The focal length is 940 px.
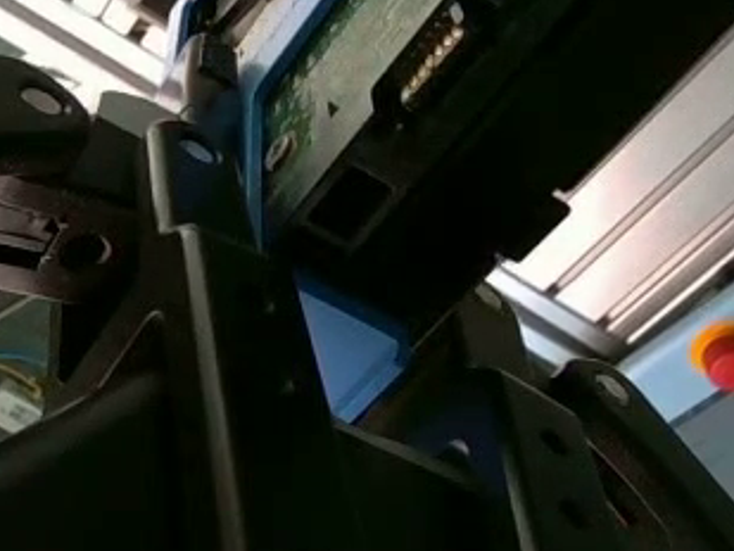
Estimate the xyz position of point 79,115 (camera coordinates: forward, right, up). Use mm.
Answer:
(108, -34, 19)

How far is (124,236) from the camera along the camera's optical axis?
0.111m

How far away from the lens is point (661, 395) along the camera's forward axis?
573 millimetres

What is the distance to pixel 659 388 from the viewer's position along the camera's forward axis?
22.48 inches

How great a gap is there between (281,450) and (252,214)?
54mm

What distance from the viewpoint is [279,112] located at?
146 mm

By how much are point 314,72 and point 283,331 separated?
6.1cm

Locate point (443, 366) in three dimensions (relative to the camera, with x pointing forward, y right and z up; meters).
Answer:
(0.120, 0.009, -0.011)

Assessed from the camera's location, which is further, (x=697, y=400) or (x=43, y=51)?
(x=697, y=400)

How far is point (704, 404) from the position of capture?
1.915 ft

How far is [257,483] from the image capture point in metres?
0.075

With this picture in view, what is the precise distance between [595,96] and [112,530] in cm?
7.4

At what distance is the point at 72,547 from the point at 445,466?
0.045 meters

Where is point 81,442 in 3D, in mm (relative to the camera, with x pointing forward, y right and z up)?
(76, -23, -14)

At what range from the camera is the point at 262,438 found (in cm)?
7.9

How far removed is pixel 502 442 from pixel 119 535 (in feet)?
0.145

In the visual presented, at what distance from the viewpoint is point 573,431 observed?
10.9cm

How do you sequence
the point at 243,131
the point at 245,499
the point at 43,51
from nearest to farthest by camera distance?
the point at 245,499, the point at 243,131, the point at 43,51

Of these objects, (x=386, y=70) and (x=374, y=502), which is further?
(x=386, y=70)

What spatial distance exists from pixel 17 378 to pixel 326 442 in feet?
5.657

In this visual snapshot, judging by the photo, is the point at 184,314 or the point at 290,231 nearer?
the point at 184,314

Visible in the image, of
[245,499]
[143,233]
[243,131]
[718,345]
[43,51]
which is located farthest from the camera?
[718,345]

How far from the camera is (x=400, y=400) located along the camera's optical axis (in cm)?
12.5
